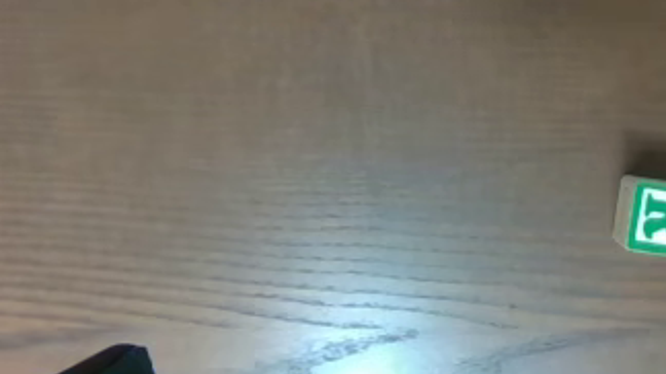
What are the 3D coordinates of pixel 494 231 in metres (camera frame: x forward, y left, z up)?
(0.307, -0.076, -0.021)

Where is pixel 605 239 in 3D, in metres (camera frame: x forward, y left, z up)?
(0.295, -0.126, -0.025)

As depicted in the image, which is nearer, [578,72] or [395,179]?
[578,72]

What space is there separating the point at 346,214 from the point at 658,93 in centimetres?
15.6

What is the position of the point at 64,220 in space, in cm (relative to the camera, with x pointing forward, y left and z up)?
(35.5, 12.8, -1.6)

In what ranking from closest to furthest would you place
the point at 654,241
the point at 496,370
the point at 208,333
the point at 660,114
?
the point at 654,241 < the point at 660,114 < the point at 496,370 < the point at 208,333

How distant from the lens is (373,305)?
323 mm

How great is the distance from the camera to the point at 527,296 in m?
0.31

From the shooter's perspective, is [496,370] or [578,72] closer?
[578,72]

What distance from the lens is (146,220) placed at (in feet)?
1.13

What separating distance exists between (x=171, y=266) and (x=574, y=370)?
199 mm

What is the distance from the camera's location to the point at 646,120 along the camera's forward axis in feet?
0.94

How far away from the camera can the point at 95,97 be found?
0.35 metres

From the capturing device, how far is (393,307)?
0.32m

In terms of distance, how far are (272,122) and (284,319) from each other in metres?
0.10

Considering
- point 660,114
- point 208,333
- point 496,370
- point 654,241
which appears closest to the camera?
point 654,241

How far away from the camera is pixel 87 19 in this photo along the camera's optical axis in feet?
1.13

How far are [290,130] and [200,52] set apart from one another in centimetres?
5.7

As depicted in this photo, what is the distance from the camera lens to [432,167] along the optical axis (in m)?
0.31

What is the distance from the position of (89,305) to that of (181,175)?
8.0 cm

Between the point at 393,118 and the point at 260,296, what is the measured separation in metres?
0.11

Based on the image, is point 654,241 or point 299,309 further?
point 299,309

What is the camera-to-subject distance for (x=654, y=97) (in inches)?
11.18
